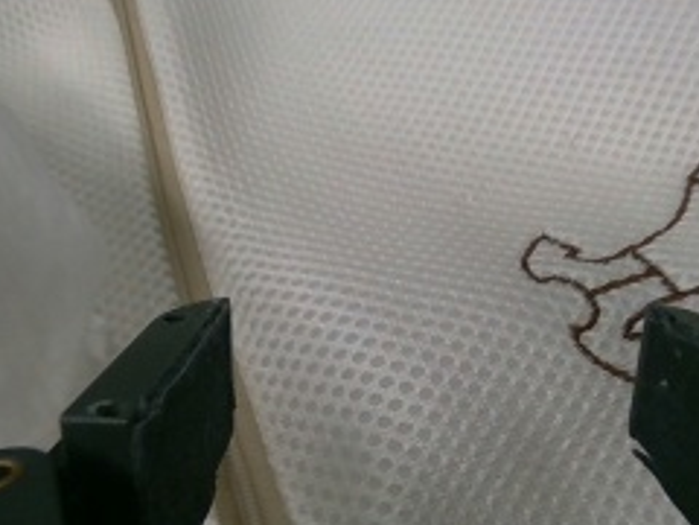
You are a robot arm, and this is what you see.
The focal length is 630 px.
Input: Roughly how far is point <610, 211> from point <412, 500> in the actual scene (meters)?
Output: Just about 0.09 m.
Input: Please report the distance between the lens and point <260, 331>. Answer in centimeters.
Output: Around 14 cm.
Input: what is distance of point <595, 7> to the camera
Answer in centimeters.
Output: It's roughly 20 cm from the lens.
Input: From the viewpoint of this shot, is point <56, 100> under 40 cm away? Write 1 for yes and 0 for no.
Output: 1
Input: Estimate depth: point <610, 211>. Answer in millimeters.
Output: 161 mm or so.
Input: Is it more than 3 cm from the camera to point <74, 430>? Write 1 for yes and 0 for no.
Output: 1
